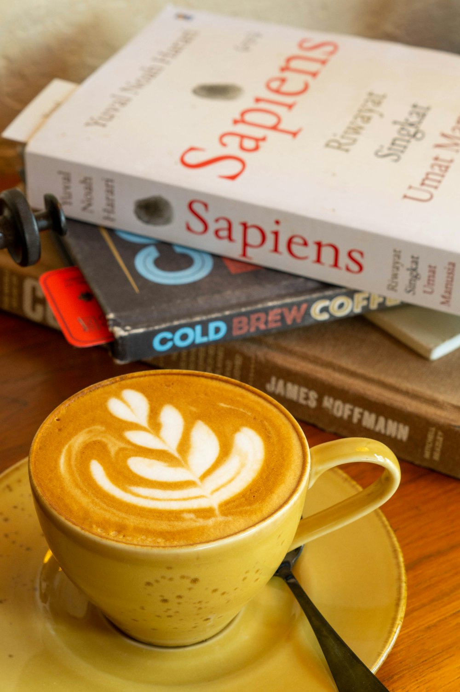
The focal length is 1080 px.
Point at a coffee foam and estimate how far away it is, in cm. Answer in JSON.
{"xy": [167, 458], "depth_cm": 36.4}
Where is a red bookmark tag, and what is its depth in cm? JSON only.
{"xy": [75, 307], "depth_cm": 47.8}
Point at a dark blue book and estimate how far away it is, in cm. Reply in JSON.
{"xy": [195, 295], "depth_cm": 47.6}
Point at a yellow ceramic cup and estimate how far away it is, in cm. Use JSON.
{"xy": [209, 566], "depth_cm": 33.8}
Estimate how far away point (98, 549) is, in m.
0.337
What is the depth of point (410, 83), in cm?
55.8
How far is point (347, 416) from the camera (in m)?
0.468
